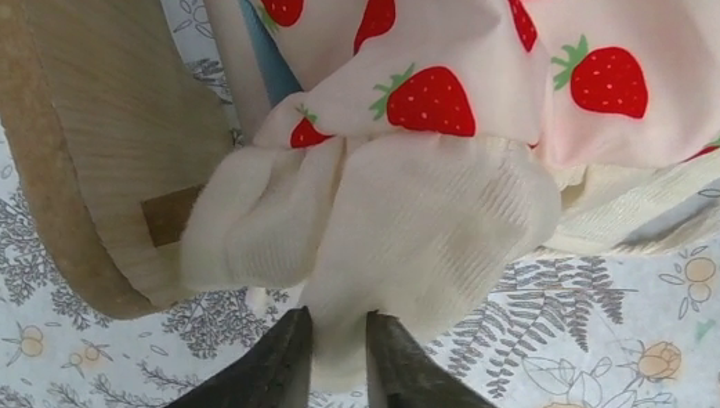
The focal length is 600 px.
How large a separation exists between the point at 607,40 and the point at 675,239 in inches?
6.50

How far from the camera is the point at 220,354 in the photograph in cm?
27.1

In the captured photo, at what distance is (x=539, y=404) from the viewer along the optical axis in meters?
0.27

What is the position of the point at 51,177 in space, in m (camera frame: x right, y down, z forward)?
(-0.063, -0.005, 0.119)

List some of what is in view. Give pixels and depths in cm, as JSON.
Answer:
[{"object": "wooden end board", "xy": [73, 94], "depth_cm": 12.9}, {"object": "cream ruffle", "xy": [406, 219], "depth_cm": 12.6}]

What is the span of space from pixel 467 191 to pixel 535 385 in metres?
0.17

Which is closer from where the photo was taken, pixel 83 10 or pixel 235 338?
pixel 83 10

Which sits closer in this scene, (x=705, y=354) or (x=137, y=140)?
(x=137, y=140)

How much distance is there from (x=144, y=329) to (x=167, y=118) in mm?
126

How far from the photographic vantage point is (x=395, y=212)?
12.6 centimetres

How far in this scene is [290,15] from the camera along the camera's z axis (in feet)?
0.50

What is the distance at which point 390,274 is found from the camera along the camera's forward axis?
0.431 feet

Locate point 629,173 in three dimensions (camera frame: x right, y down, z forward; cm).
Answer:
(6.5, -0.7, 14.7)

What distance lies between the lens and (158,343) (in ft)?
0.89

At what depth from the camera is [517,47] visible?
120mm

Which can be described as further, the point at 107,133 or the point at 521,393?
the point at 521,393

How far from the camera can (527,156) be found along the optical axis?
124mm

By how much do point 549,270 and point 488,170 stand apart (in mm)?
157
